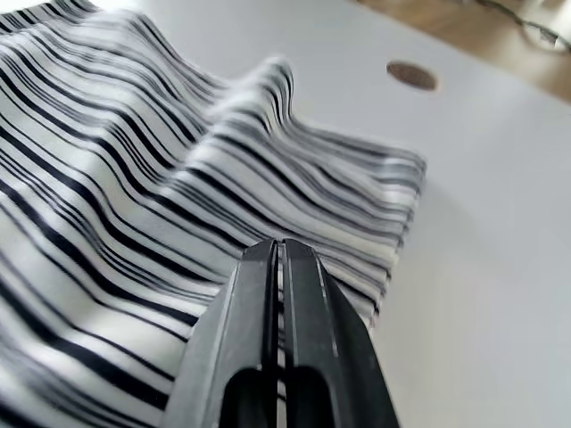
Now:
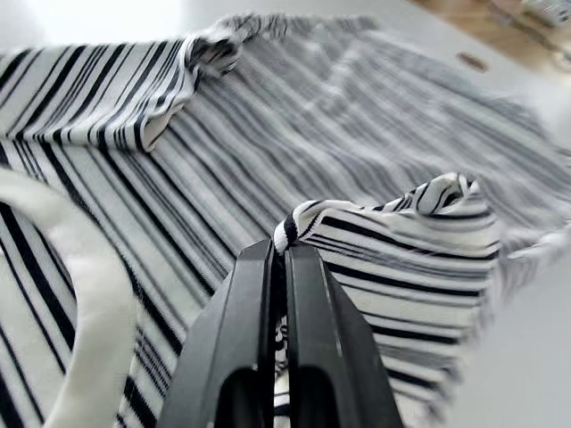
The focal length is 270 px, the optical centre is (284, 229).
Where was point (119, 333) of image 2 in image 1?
out of view
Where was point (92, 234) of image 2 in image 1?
out of view
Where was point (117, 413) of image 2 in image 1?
out of view
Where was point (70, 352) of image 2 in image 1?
out of view
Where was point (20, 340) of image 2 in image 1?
out of view
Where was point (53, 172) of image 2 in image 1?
out of view
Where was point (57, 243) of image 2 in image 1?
out of view
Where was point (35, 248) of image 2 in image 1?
out of view
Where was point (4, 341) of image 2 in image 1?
out of view
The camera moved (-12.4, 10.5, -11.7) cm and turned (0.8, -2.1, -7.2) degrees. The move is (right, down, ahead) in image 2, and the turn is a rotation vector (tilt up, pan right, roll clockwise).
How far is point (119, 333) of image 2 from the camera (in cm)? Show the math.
Same point in image 1: out of view, so can't triangulate
Depth by eye ≈ 12.3 cm
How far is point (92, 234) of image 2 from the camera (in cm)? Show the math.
Same point in image 1: out of view, so can't triangulate
Depth by eye ≈ 14.2 cm
